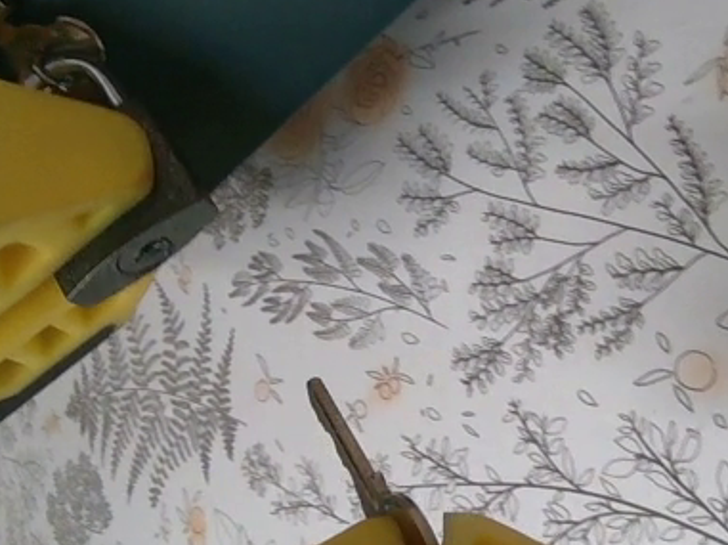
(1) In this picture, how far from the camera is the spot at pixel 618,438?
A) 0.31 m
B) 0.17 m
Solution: B)
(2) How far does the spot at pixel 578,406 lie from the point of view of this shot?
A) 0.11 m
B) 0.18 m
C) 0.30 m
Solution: B)
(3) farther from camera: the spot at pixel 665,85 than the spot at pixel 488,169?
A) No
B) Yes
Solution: A)
